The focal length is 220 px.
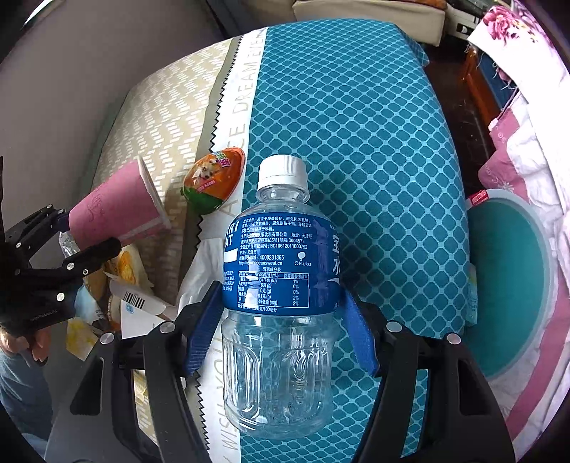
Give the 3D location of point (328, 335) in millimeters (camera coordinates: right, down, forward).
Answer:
(23, 52, 97)

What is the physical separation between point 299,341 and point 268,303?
0.076 feet

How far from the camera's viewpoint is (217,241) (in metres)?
0.162

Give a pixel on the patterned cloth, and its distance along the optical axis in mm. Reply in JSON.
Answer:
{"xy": [356, 142], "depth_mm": 151}

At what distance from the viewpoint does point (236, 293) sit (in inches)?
3.75

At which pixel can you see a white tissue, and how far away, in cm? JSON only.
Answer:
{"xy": [203, 271], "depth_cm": 15.5}

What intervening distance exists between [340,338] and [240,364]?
71mm

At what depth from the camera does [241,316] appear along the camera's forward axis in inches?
3.64

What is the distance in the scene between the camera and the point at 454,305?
0.107 m

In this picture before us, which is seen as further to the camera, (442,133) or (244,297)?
(442,133)

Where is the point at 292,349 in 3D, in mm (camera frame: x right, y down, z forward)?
(5, 52, 86)

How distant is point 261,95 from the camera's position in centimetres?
18.6

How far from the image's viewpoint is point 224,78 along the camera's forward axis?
209mm

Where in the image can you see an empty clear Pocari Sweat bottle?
(281,267)

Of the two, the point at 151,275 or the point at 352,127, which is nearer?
the point at 352,127

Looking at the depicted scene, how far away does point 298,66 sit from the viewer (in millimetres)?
184

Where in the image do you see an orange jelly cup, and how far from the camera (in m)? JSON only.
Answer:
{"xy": [214, 182], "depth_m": 0.166}

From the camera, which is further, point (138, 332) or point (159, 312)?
point (138, 332)

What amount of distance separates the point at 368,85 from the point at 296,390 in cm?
23.3

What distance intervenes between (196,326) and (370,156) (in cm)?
15.3

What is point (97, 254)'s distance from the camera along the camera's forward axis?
5.09 inches

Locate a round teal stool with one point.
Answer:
(509, 285)
